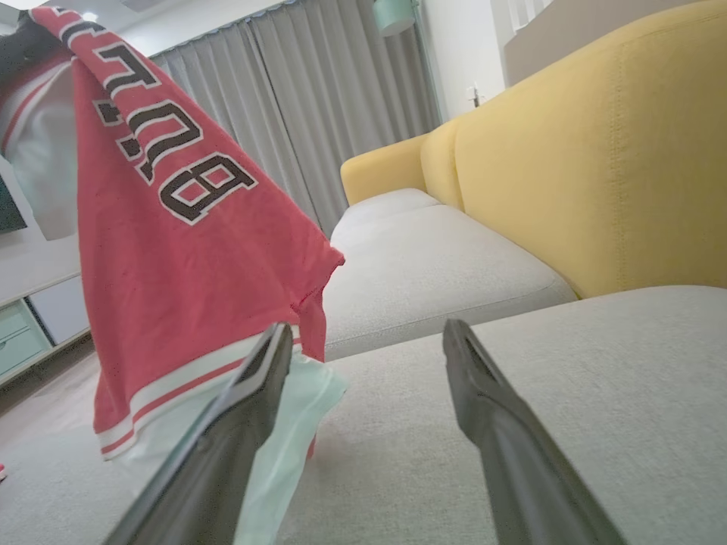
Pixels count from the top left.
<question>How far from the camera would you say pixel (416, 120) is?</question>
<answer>~136.8 in</answer>
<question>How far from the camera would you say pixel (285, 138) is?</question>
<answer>~139.5 in</answer>
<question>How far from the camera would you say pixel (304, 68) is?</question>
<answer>~133.6 in</answer>
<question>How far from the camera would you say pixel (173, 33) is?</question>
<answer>~130.1 in</answer>
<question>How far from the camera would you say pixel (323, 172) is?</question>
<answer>~142.3 in</answer>
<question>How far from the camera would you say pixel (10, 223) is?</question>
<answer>~89.0 in</answer>
